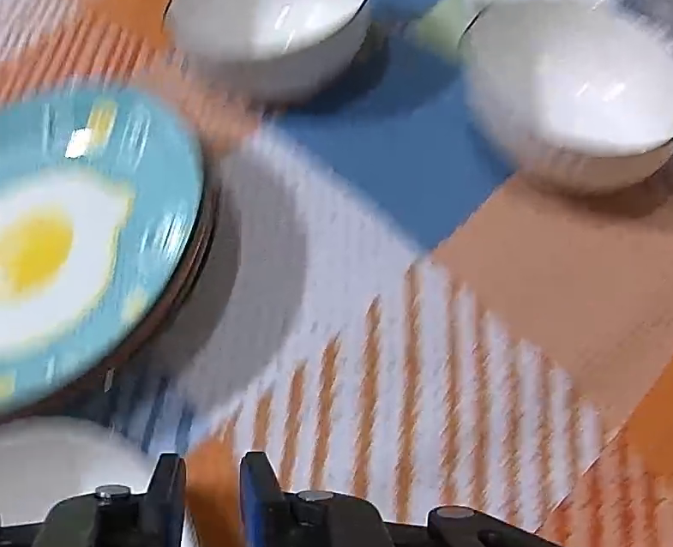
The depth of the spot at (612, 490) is 227 millimeters.
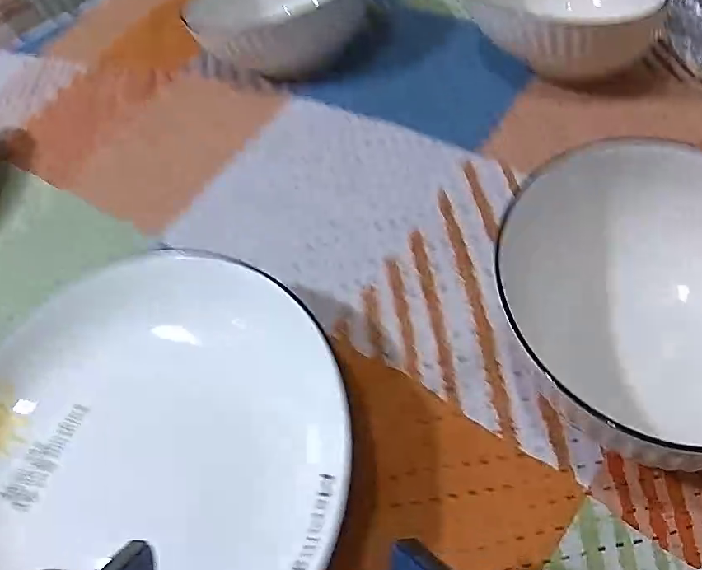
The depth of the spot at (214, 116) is 371 millimeters.
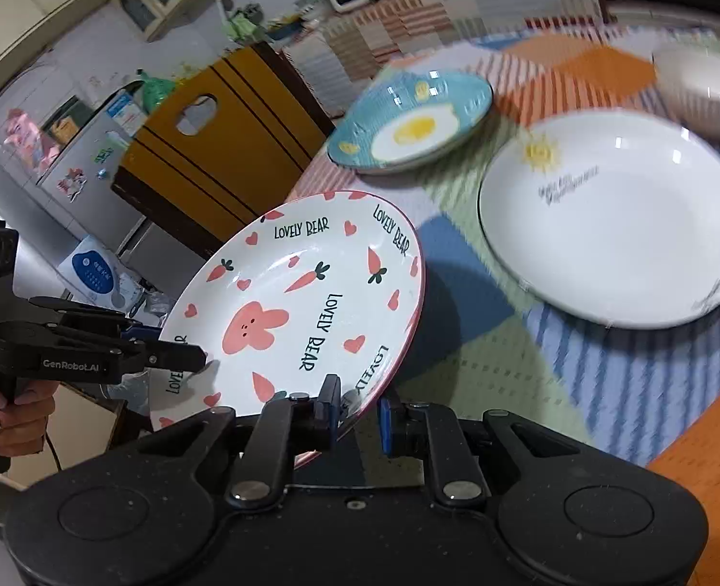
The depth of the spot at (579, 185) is 226 millimeters.
